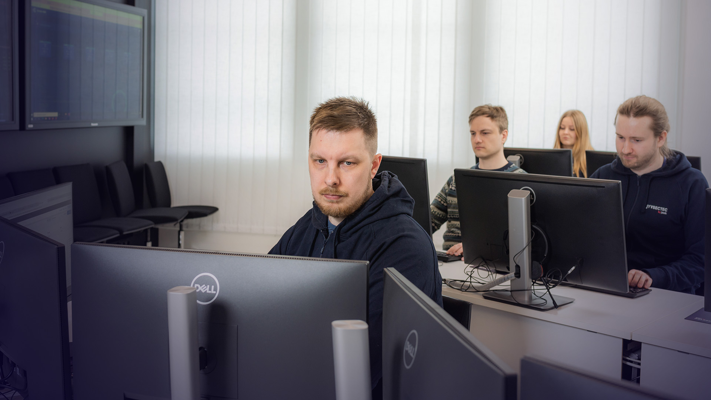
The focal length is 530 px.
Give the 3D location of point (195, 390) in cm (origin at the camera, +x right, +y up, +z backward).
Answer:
(-28, -33, -93)

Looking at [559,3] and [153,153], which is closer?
[559,3]

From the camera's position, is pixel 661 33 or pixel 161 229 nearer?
pixel 661 33

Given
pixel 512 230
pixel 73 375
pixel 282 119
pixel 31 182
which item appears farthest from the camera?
pixel 282 119

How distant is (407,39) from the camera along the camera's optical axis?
468cm

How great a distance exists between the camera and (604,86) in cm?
424

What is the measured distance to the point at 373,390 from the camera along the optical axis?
45.9 inches

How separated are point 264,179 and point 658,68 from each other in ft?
11.4

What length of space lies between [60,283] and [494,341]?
162 centimetres

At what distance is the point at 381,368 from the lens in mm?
1134

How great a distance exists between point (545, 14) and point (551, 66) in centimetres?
42

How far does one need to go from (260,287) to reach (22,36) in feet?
12.1

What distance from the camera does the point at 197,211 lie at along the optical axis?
16.0 feet

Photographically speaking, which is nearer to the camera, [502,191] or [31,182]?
[502,191]

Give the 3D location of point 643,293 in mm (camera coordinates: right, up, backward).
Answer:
(1136, -370, -2104)

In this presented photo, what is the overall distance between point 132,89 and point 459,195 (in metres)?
3.69

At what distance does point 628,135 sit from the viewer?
8.07ft

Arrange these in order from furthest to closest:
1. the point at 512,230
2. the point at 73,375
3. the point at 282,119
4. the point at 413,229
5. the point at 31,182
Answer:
1. the point at 282,119
2. the point at 31,182
3. the point at 512,230
4. the point at 413,229
5. the point at 73,375

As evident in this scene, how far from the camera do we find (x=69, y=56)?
161 inches

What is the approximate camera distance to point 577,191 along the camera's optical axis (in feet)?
5.86

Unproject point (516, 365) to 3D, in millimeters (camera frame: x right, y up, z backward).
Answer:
(623, -640, -2059)

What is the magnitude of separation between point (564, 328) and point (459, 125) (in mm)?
2986

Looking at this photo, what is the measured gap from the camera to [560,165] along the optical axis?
9.47 feet
